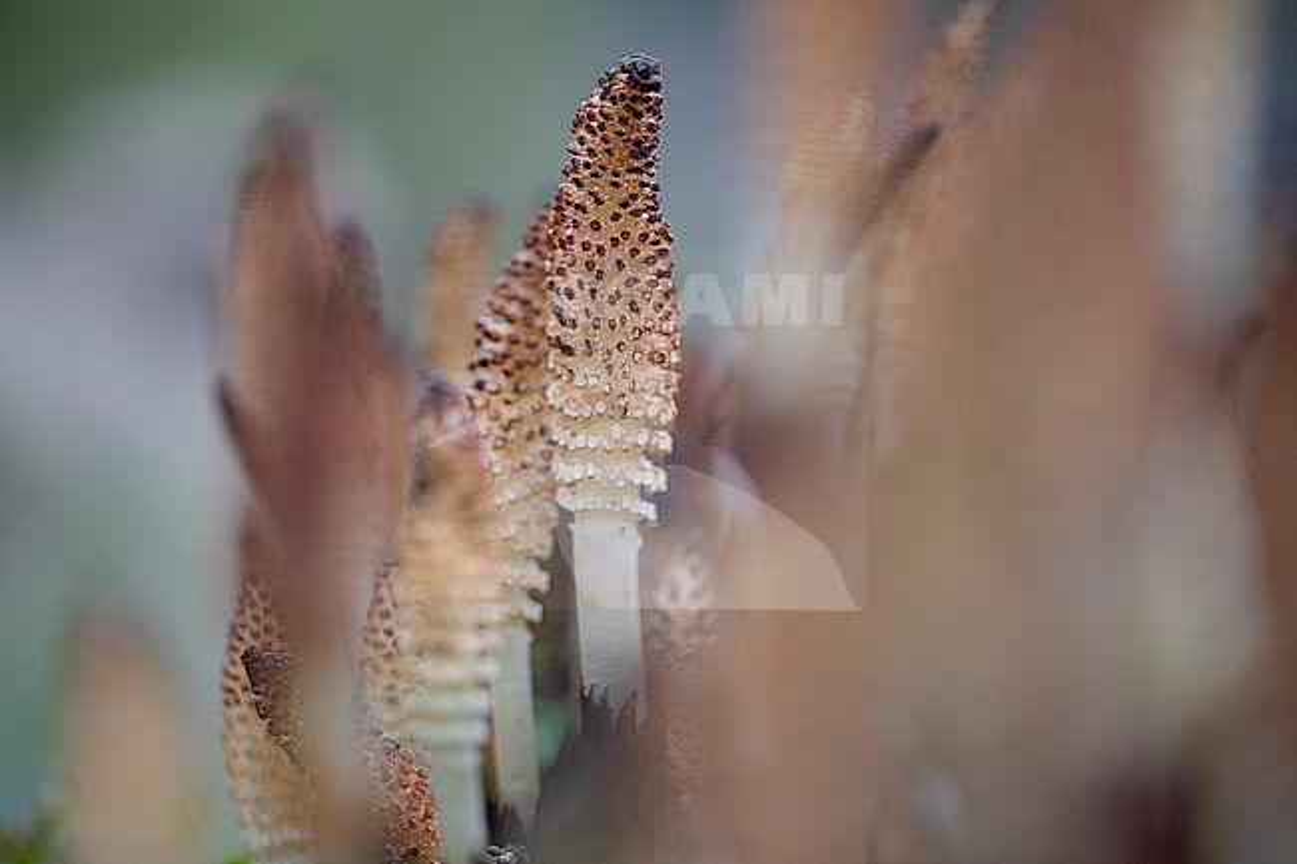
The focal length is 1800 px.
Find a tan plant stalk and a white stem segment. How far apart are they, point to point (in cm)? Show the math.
Tan plant stalk: at (613, 360), depth ≈ 20.3 cm
White stem segment: at (515, 725), depth ≈ 21.6 cm
Gap across the image ≈ 4.5 cm
Depth gap = 21.6 - 20.3 = 1.3 cm
Total distance = √(gap across the image² + depth gap²) = √(4.5² + 1.3²) = 4.7 cm
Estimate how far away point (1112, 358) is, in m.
0.21
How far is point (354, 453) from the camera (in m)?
0.22
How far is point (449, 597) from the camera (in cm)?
20.3
